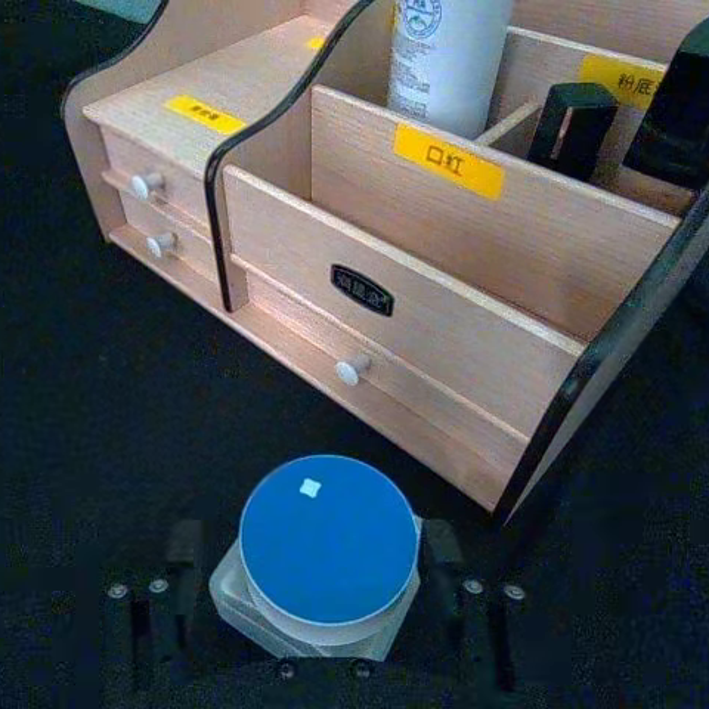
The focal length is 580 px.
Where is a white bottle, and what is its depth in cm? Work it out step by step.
Position in the image: (446, 40)
Edges: (394, 57), (498, 70)
Size in the image = sqrt((498 - 394)^2 + (70 - 57)^2) = 105 px
Physical size ≈ 4.3 cm
Distance from the camera = focal length * physical size / size in the image = 580 * 4.3 / 105 = 23.8 cm
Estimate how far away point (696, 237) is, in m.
0.181
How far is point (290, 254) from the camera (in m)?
0.246
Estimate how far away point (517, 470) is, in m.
0.195
